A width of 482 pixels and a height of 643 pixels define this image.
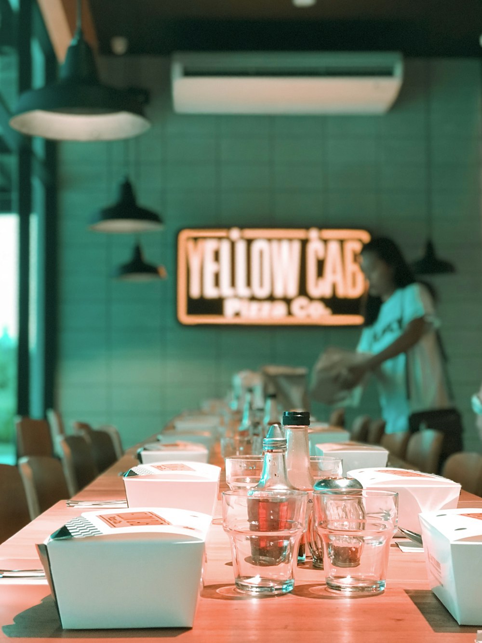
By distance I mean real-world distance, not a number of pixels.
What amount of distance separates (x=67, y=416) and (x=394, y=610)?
22.0ft

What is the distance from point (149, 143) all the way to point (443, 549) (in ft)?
22.9

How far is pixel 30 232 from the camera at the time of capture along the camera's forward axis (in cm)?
623

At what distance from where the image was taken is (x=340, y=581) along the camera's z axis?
3.42 ft

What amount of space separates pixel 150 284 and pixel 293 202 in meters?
1.52

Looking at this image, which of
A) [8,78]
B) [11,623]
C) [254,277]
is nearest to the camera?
[11,623]

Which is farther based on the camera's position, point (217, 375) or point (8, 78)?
point (217, 375)

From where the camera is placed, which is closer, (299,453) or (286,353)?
(299,453)

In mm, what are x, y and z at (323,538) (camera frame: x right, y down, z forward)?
(106, 280, 1051)

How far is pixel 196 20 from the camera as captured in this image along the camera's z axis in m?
6.71

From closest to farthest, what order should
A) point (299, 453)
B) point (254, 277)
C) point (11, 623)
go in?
point (11, 623) → point (299, 453) → point (254, 277)

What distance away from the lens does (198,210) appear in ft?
24.7

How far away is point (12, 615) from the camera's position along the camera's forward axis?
0.94 meters

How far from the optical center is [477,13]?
6.68 m

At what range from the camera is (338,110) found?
7.50 meters

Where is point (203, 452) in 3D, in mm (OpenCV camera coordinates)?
(-95, 327, 2035)

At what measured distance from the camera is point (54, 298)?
7.43 metres

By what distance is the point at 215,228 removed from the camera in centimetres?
733

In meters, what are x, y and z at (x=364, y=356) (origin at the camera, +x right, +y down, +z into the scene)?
(0.83, 0.24, 5.48)

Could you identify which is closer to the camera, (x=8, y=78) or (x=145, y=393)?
(x=8, y=78)

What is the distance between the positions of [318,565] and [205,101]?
6.62 meters

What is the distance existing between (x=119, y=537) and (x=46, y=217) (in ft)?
22.5

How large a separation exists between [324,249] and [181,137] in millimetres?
1706
